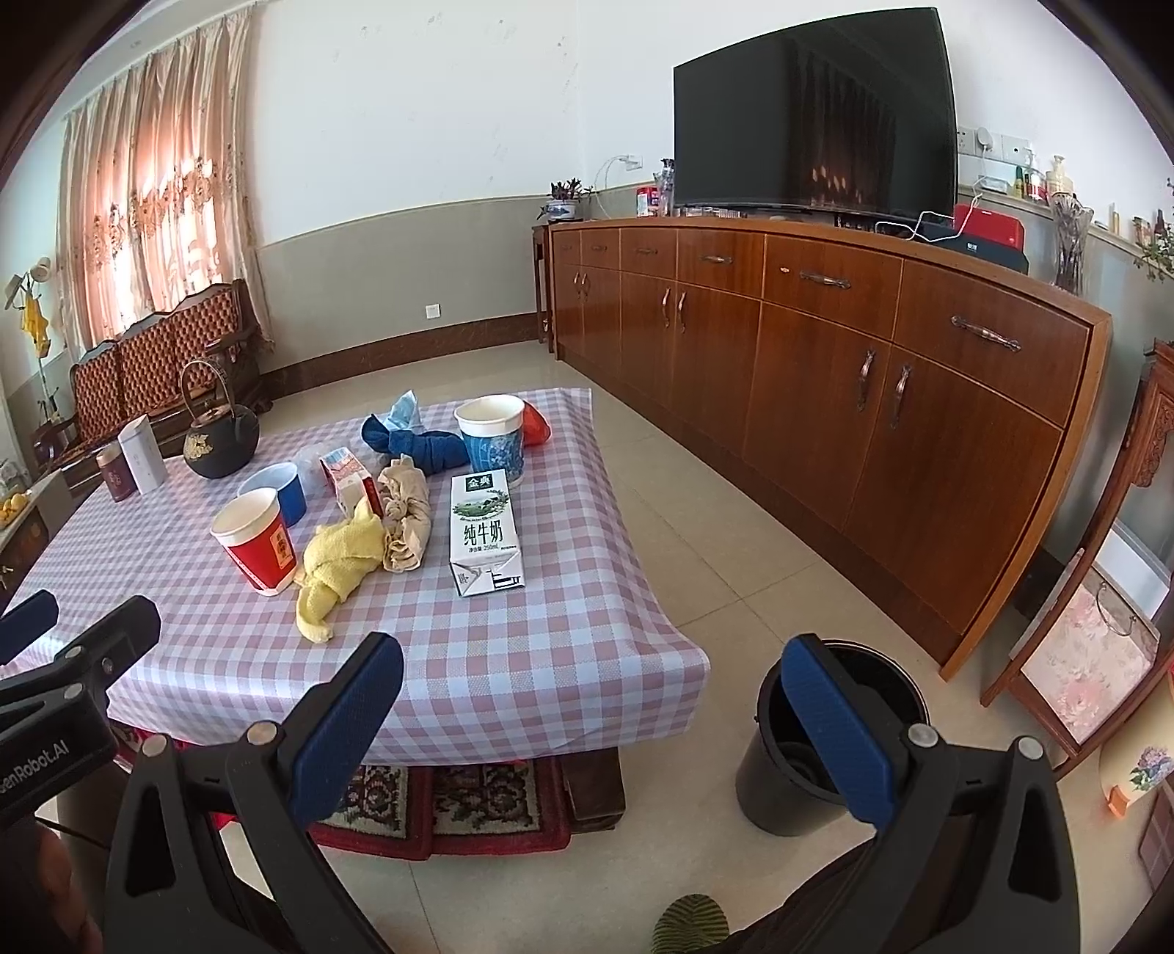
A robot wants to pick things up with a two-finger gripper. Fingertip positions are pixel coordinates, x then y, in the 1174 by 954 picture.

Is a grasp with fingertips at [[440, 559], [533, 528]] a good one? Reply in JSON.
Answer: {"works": true}

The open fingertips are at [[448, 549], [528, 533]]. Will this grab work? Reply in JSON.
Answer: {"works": true}

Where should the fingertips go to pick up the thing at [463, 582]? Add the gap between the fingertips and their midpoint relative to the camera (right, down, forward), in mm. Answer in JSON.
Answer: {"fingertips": [[447, 542], [526, 528]], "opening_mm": 72, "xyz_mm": [-92, 27, 388]}

